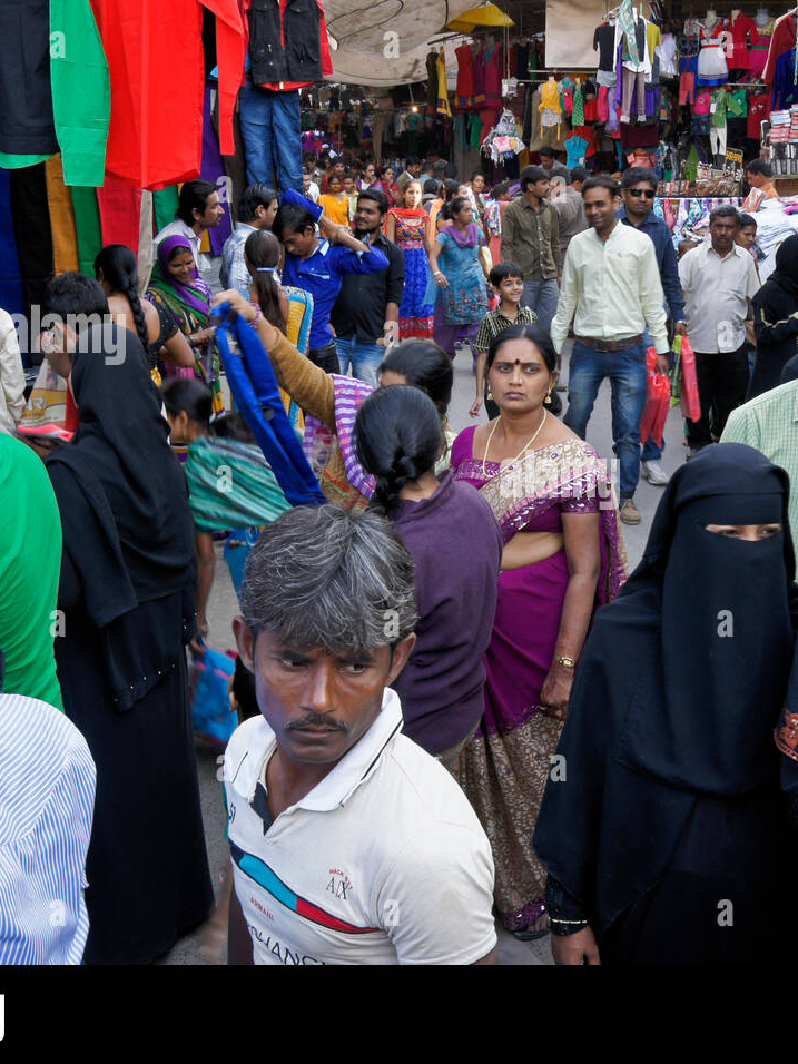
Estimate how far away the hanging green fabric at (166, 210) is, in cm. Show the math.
Edges: (153, 191), (156, 235)
Actual span ~ 24.6 cm
Span in pixels = sqrt((156 - 153)**2 + (235 - 191)**2) = 44 px
Focal length ~ 1210 px
Depth = focal length * actual span / span in pixels = 1210 * 24.6 / 44 = 676.5 cm
